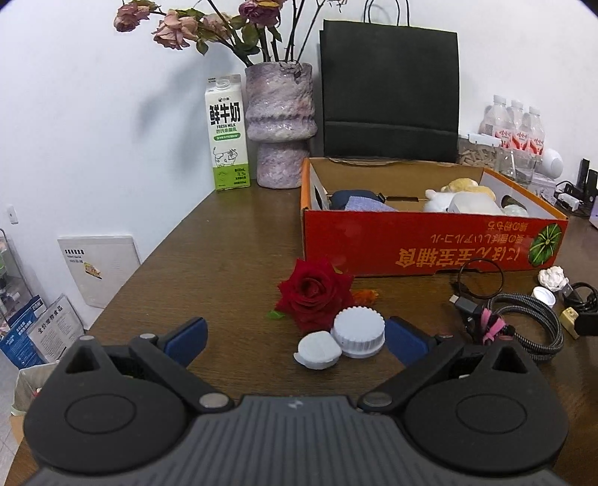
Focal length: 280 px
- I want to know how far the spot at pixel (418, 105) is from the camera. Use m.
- 0.416 m
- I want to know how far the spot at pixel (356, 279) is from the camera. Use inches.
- 10.3 in
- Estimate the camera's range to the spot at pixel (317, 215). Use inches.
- 9.1 in
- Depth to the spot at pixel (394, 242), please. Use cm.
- 23.8 cm
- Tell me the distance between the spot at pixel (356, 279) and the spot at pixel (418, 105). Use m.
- 0.361 m
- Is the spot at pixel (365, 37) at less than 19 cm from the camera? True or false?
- false
